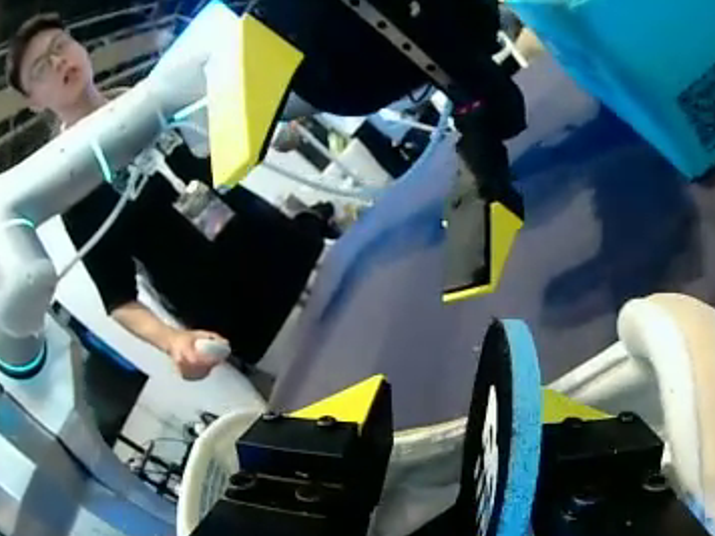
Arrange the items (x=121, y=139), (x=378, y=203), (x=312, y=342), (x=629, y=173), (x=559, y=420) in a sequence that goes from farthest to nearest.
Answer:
(x=378, y=203) → (x=312, y=342) → (x=121, y=139) → (x=629, y=173) → (x=559, y=420)

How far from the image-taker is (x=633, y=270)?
0.218m

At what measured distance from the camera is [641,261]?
0.215 meters

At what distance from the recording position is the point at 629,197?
256 millimetres

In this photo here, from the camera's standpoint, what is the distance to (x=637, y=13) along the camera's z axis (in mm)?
154

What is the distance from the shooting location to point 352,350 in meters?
0.524

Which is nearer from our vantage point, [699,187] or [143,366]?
[699,187]

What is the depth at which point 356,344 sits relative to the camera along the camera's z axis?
524 millimetres

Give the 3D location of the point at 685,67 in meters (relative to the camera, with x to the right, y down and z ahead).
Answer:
(0.178, -0.111, 0.162)

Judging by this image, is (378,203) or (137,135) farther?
(378,203)

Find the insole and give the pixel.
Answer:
(501,464)

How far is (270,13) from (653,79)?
0.657 ft

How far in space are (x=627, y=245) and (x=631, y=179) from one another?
68 mm

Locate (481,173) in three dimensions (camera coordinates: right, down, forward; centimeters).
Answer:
(5.0, -3.9, 16.5)

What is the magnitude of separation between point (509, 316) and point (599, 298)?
8.2 cm

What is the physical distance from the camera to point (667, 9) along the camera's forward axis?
0.146 m

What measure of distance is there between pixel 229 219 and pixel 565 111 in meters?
0.755

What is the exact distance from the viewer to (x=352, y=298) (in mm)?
661
